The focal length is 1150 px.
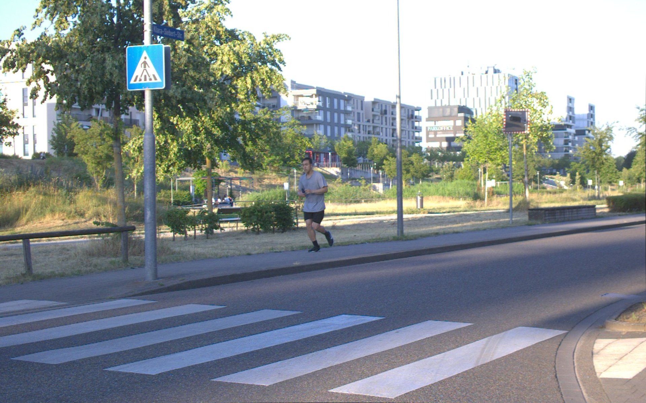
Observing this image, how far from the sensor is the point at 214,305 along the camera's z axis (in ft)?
44.5

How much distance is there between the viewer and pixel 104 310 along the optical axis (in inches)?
512

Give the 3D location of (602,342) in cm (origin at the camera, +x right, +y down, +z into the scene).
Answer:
(265, 136, 1085)

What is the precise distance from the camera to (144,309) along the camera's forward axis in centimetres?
1315

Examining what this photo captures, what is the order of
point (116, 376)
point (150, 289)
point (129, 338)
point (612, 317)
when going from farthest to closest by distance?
point (150, 289) > point (612, 317) > point (129, 338) > point (116, 376)

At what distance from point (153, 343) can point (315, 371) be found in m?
2.22

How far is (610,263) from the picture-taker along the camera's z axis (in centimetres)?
2042

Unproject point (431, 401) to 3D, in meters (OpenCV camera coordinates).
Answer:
(0.77, 1.41, 8.02)

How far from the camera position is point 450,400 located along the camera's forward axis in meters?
7.94

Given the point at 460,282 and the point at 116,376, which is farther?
the point at 460,282

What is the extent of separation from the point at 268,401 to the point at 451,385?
1518mm

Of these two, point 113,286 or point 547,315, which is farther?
point 113,286

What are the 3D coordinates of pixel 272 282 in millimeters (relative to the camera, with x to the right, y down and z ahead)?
(-693, 1213, 16485)

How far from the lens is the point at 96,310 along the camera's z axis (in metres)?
13.0

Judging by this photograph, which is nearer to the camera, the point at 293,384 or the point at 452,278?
the point at 293,384

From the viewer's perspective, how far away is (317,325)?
11912 mm

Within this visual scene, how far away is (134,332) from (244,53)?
65.9ft

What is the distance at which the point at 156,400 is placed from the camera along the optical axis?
8.07m

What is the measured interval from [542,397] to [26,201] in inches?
1452

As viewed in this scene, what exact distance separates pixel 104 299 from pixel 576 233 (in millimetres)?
18696

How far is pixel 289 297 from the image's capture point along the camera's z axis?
14536mm

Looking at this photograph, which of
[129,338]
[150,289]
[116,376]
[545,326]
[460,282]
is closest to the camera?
[116,376]

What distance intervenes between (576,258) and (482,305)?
826cm
